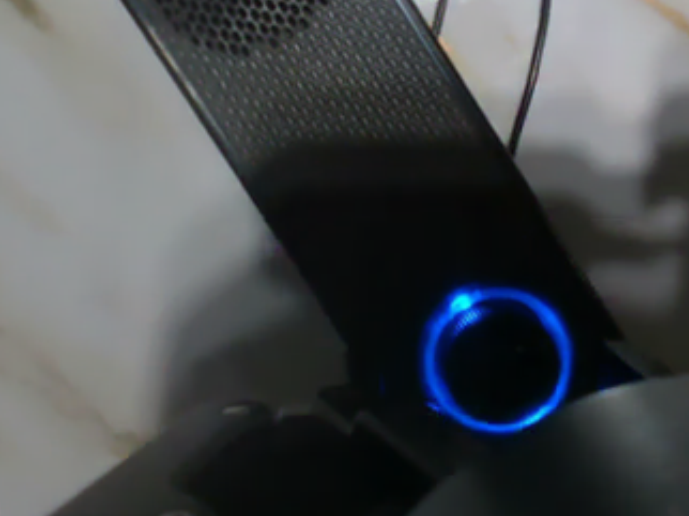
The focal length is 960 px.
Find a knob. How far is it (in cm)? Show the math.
Pixel: (497, 360)
Edges: (422, 357), (569, 365)
Span in pixels = √((569 - 422)² + (365 - 357)²) = 147 px
True span ≈ 3.5 cm
Distance from the camera = focal length · true span / span in pixels = 960 · 3.5 / 147 = 22.9 cm
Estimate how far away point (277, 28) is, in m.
0.231
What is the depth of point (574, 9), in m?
0.282
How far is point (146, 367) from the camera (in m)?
0.302
